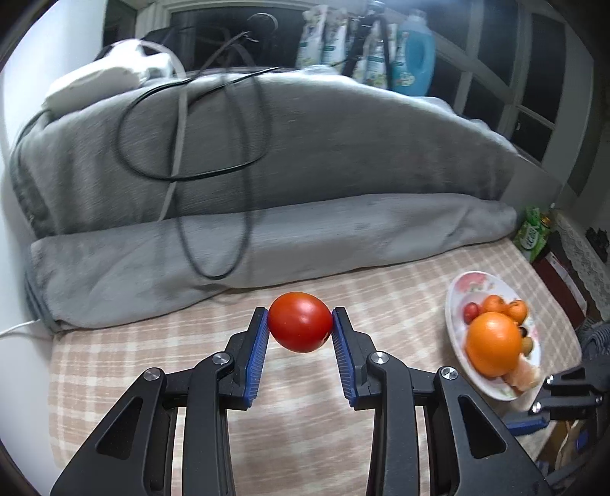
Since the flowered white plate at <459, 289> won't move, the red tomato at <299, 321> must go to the right in the image to meet it.
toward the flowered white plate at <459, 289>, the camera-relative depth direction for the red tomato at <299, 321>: farther
